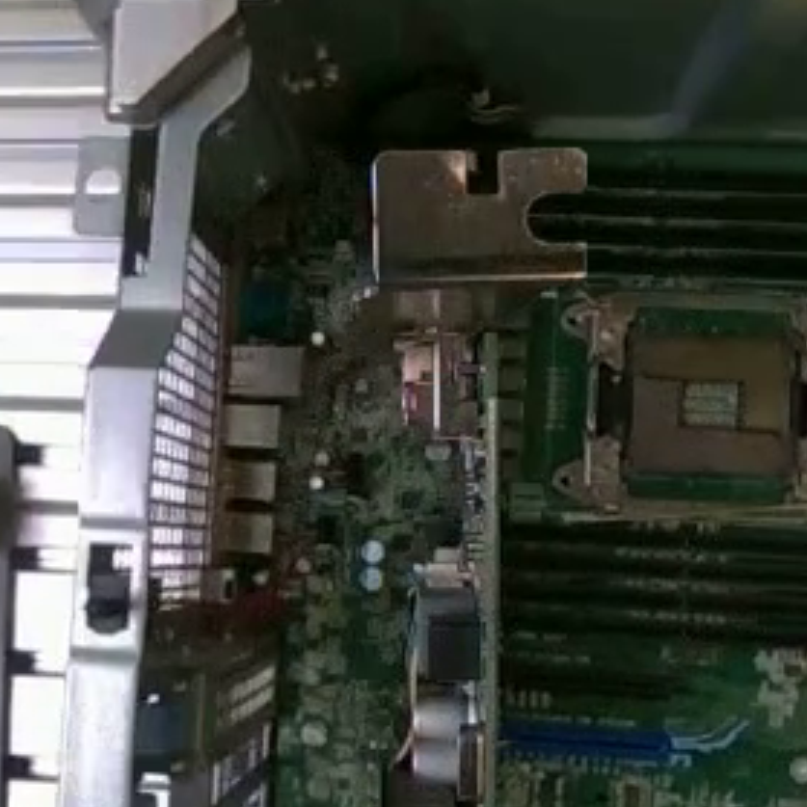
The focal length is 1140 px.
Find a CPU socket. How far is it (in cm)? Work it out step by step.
Position in the image: (718, 406)
Opposite edges: (705, 506), (709, 303)
Size in the image = √((709 - 705)² + (506 - 303)²) = 203 px
Real size ≈ 6.9 cm
Distance from the camera = focal length × real size / size in the image = 1140 × 6.9 / 203 = 38.7 cm
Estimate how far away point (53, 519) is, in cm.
42.5
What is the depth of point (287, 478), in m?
0.391
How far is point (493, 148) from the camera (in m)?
0.399
